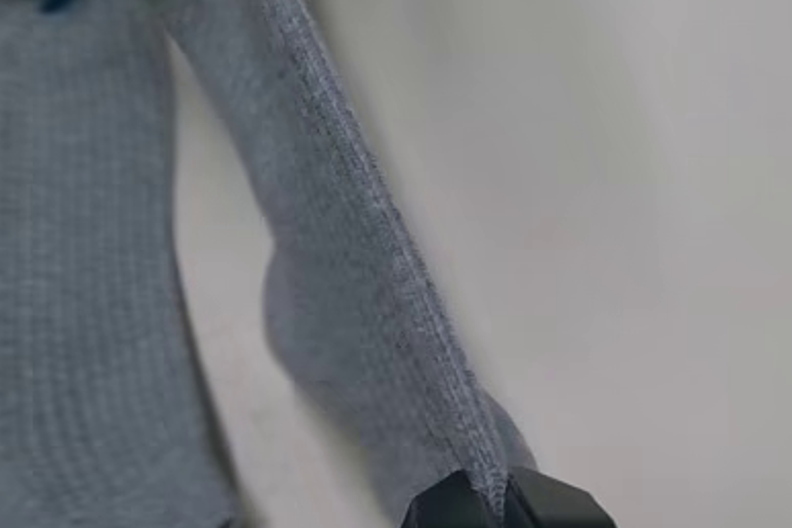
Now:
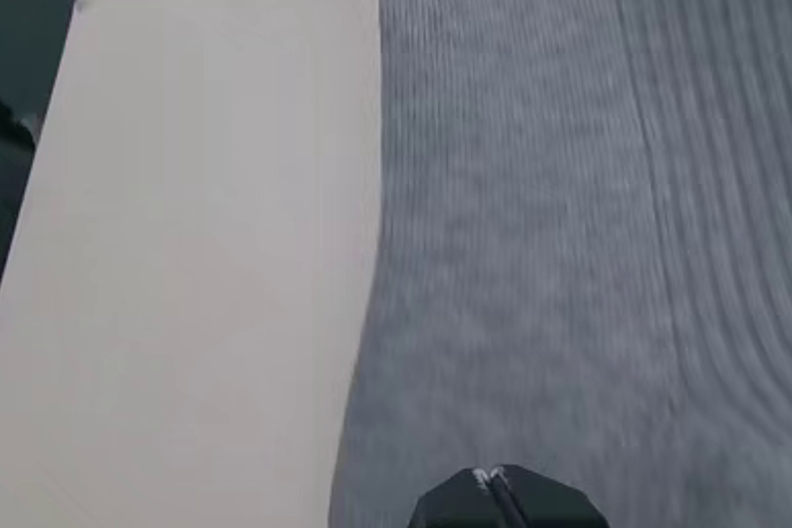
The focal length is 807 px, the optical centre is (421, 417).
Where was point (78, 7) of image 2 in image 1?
out of view
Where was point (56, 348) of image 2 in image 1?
out of view
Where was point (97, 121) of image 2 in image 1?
out of view
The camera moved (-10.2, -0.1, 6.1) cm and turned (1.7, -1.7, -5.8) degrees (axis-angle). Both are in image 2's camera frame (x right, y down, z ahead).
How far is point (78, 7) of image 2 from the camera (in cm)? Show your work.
In image 1: out of view, so can't triangulate
Depth by eye ≈ 15.2 cm
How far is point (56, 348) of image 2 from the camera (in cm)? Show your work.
In image 1: out of view, so can't triangulate
Depth by eye ≈ 12.7 cm
